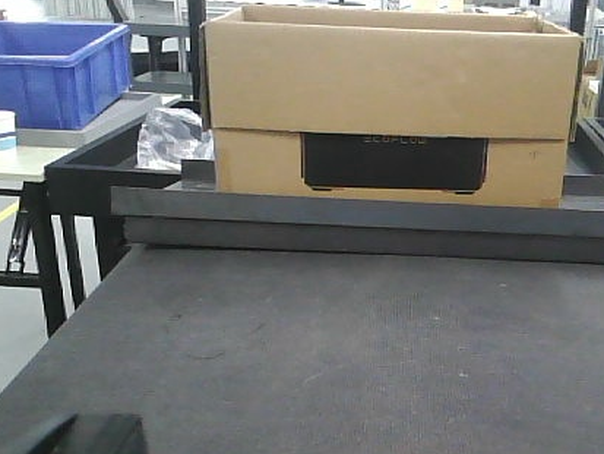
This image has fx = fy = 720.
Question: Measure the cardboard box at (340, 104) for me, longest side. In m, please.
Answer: Approx. 0.455 m

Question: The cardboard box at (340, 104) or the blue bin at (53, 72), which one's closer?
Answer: The cardboard box

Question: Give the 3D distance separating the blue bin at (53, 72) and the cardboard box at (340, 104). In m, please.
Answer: Approx. 0.835 m

